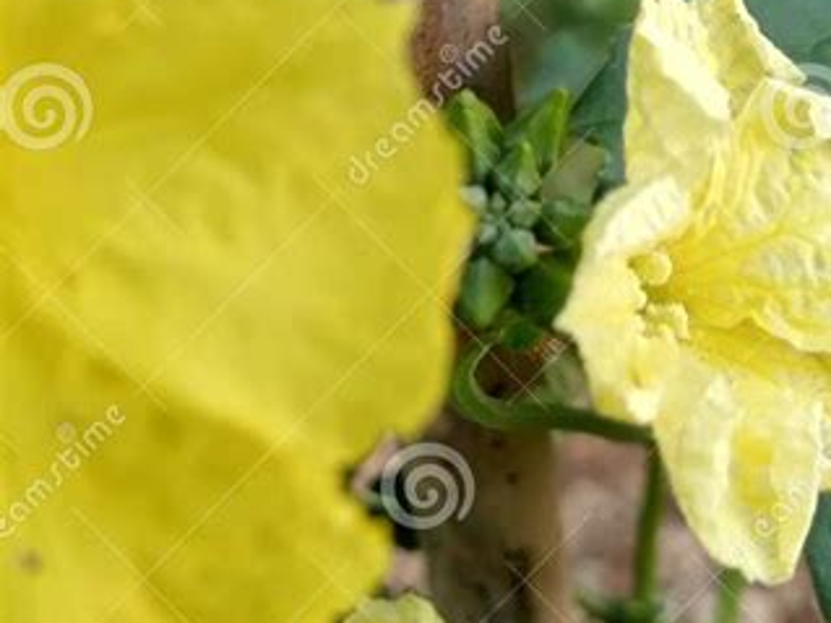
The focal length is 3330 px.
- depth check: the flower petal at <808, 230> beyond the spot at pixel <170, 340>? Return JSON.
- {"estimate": true}
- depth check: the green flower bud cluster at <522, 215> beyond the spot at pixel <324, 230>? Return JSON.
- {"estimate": true}
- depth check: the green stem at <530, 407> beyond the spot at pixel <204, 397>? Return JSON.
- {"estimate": true}
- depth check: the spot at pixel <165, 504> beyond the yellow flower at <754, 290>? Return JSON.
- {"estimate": false}
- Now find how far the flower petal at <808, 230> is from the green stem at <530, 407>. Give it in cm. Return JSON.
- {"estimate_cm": 5.4}
